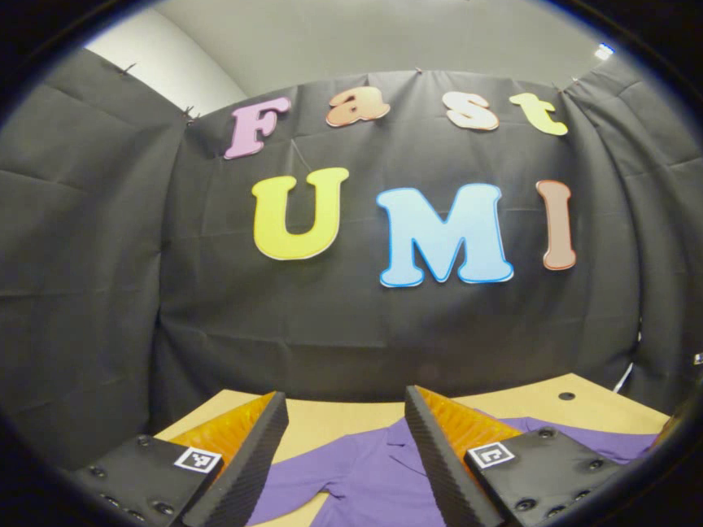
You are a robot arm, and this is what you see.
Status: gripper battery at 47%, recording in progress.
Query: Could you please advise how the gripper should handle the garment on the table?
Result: Pinch the fabric gently and lift slowly.
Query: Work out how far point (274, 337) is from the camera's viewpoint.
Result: 79.5 centimetres
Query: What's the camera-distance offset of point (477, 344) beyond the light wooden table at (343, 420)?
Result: 11.3 centimetres
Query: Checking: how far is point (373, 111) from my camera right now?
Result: 94.8 centimetres
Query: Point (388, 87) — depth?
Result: 95.6 centimetres
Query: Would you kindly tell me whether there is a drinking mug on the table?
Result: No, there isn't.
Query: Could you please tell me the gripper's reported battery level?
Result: 47%
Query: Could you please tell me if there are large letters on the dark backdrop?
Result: Yes, there are colourful letters on the dark backdrop.
